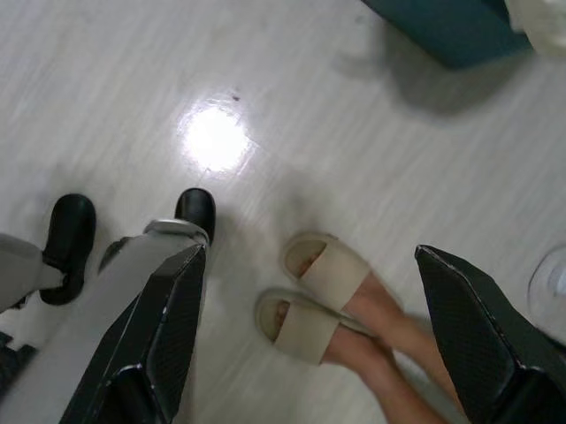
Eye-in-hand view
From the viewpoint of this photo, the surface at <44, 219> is 58.9 cm away.
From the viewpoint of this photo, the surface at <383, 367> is 58.6 cm away.
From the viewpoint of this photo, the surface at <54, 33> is 55.8 cm away.
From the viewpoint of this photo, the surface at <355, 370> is 60.8 cm away.
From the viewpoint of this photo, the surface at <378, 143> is 62.8 cm away.
